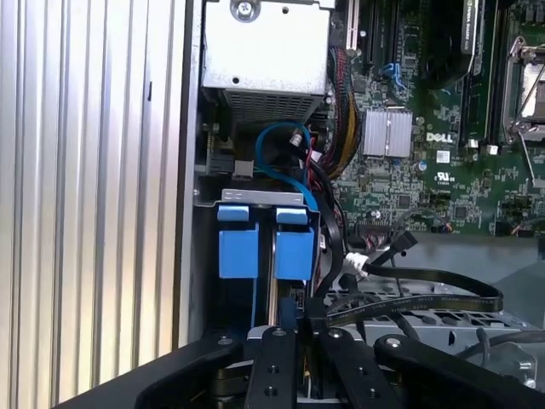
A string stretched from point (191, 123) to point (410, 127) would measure 22.3 centimeters.
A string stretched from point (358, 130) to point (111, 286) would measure 27.6 centimeters.
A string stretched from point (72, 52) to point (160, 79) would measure 8.7 centimeters.
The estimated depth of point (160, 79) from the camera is 32.8 centimeters.
